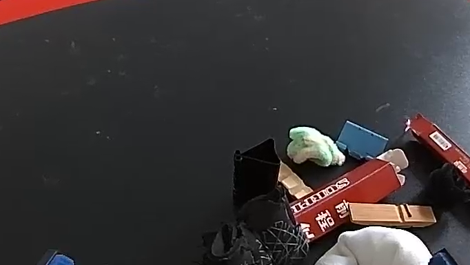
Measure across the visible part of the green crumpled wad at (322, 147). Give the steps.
Physical span ≈ 3.4 cm
Opposite edges: (288, 143), (341, 150)
Span in pixels = √((341 - 288)² + (150 - 143)²) = 53 px
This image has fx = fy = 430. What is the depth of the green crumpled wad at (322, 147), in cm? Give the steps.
Depth = focal length × physical span / span in pixels = 430 × 3.4 / 53 = 27.6 cm
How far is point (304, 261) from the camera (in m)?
0.225
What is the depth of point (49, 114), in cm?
29.7
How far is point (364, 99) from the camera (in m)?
0.324
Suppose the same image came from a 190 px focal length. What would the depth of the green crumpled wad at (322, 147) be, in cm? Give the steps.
Depth = focal length × physical span / span in pixels = 190 × 3.4 / 53 = 12.2 cm
